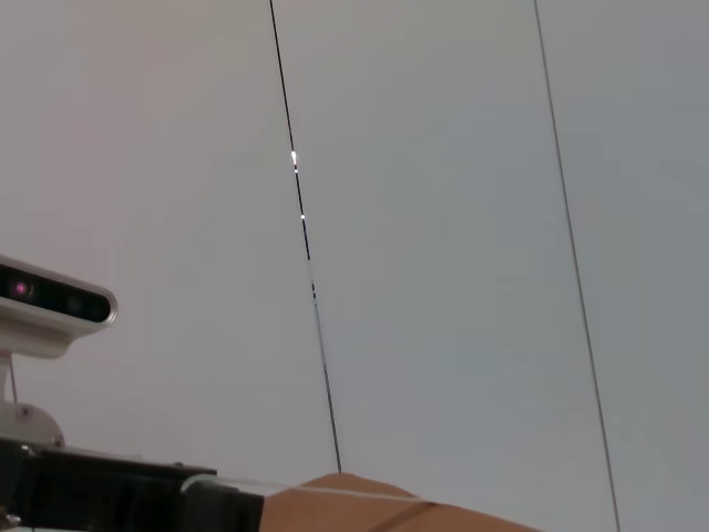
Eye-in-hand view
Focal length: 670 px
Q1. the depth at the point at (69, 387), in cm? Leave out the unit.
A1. 78.0

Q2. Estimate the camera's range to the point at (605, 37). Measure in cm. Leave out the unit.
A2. 63.7

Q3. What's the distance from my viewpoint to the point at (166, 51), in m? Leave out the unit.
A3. 0.748

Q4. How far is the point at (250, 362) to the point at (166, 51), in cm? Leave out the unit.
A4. 36.3

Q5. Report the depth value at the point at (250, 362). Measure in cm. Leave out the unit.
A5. 78.6

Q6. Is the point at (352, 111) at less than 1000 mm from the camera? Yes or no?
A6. Yes.

